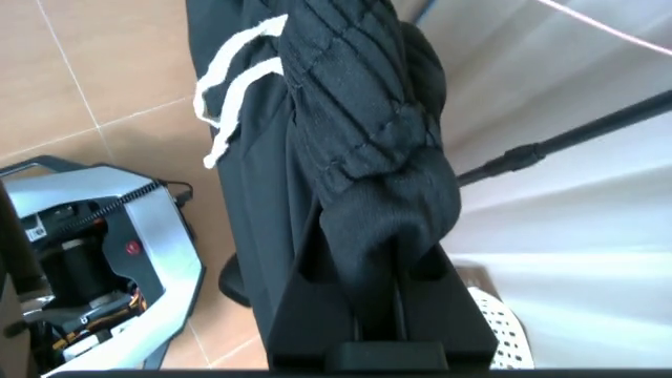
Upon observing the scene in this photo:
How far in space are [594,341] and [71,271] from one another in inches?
46.84

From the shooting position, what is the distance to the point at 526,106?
27.66 inches

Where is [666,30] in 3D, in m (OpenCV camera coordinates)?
(0.467, -0.222, 0.467)

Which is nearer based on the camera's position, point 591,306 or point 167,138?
point 591,306

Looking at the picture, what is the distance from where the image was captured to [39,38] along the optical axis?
41.24 inches

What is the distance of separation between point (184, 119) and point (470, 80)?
907mm

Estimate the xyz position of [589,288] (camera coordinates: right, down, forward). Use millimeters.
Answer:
(532, 205, 690)

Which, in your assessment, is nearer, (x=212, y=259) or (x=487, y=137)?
(x=487, y=137)

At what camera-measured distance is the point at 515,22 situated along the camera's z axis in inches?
25.72

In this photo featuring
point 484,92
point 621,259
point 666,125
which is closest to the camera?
point 666,125

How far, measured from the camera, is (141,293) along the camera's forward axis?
0.790 metres

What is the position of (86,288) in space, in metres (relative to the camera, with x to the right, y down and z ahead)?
(-0.574, 0.231, 0.777)

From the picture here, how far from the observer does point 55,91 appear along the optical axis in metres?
1.027

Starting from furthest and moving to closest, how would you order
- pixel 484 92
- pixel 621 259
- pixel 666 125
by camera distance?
pixel 484 92, pixel 621 259, pixel 666 125

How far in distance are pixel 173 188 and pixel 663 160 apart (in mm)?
1158

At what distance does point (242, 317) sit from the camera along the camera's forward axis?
3.476ft

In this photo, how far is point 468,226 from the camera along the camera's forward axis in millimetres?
1022

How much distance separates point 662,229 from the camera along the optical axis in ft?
1.754

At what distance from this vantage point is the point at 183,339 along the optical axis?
98.6 centimetres

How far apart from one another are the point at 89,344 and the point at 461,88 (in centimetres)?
107.1

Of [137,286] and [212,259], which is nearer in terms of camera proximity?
[137,286]

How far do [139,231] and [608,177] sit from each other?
3.249 feet

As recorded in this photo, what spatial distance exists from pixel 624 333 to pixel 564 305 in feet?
0.394
